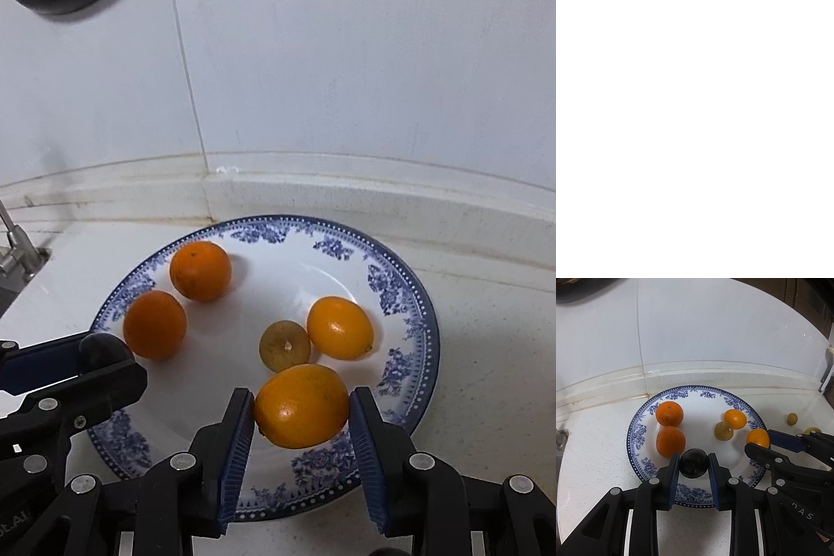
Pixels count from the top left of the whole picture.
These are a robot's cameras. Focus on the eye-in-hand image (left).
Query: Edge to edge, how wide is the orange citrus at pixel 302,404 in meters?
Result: 0.034 meters
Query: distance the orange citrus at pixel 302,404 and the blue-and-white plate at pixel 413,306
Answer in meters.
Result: 0.109 meters
